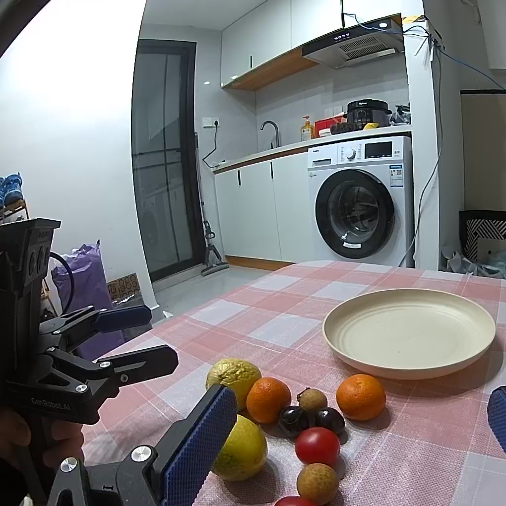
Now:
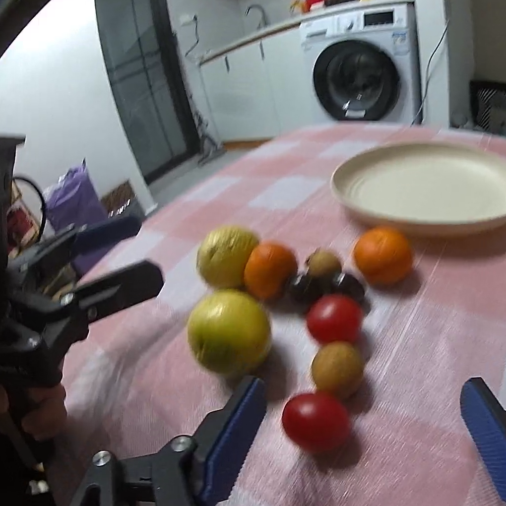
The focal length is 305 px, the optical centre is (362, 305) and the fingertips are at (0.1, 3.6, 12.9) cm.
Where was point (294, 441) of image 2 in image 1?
out of view
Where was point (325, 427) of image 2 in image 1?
out of view
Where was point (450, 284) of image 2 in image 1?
[416, 419]
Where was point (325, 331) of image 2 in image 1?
[309, 454]
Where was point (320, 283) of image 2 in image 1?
[307, 416]
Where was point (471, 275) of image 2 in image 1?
[435, 411]
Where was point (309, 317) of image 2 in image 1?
[297, 443]
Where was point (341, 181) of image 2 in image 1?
[331, 327]
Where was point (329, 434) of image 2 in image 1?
out of view
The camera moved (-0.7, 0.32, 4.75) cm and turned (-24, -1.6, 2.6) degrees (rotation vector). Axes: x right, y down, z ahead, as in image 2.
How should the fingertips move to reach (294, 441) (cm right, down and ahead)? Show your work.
Match in image 1: out of view, so can't triangulate
Depth by eye ≈ 11.5 cm
Right of the camera ≈ -2.8 cm
Down from the camera ≈ 5.7 cm
From the fingertips = (right, down, depth) - fingertips = (-2.8, 5.7, 11.5) - (0.1, 3.6, 12.9) = (-2.9, 2.1, -1.4) cm
Would closing now pinch that exact spot? maybe
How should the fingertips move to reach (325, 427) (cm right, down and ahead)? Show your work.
Match in image 1: out of view, so can't triangulate
Depth by eye ≈ 11.4 cm
Right of the camera ≈ -1.5 cm
Down from the camera ≈ 4.9 cm
From the fingertips = (right, down, depth) - fingertips = (-1.5, 4.9, 11.4) - (0.1, 3.6, 12.9) = (-1.6, 1.3, -1.5) cm
Would closing now pinch that exact spot? yes
